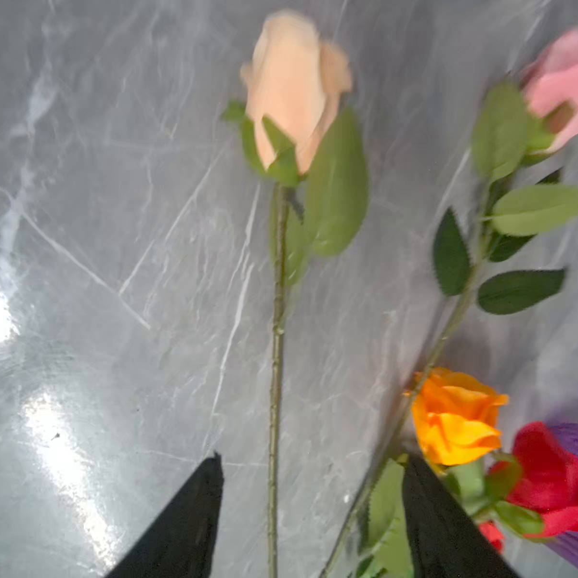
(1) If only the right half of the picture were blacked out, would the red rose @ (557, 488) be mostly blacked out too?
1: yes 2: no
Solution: 1: yes
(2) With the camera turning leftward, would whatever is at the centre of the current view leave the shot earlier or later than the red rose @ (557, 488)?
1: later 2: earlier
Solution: 1: later
